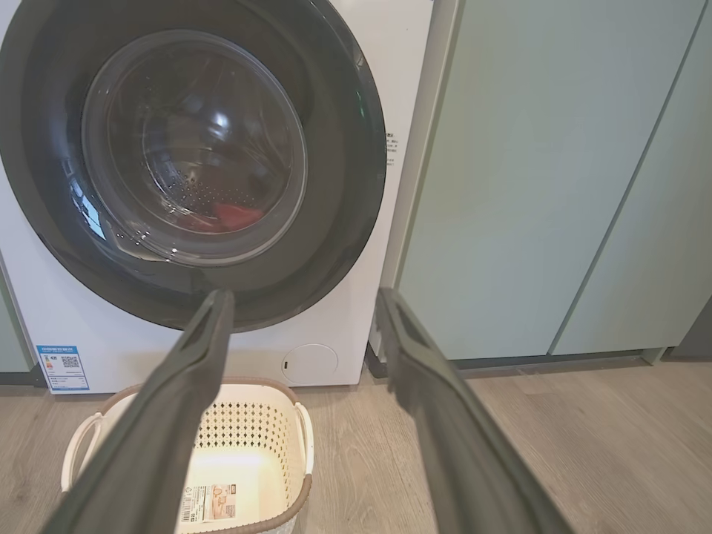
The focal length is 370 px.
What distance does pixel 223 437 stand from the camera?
1.985 ft

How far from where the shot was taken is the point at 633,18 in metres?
0.544

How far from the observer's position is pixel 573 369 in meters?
1.005

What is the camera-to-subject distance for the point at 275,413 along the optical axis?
58.8 cm

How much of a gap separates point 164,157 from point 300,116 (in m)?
0.203

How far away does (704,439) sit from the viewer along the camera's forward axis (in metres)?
0.836

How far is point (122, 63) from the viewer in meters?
0.413

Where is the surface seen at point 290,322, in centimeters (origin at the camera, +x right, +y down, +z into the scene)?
(-12.0, 10.2, 65.7)

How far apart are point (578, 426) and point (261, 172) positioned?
2.746 ft

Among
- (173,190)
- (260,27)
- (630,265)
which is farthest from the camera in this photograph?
(630,265)

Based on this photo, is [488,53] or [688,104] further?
[688,104]

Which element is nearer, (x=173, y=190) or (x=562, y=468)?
(x=173, y=190)

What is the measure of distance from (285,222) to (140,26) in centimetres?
30.2

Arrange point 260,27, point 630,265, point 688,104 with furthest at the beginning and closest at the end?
point 630,265
point 688,104
point 260,27

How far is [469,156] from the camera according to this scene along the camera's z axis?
0.585 metres

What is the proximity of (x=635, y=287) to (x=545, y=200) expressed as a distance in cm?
37.1

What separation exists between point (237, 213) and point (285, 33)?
0.254 meters

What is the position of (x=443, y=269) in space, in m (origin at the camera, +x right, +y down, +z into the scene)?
(0.157, 0.005, 0.685)

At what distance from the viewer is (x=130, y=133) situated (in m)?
0.459

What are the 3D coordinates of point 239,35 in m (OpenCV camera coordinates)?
(-0.141, -0.283, 0.418)

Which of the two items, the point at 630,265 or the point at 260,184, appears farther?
the point at 630,265

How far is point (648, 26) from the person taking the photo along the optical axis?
557mm

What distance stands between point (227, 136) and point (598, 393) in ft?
3.306
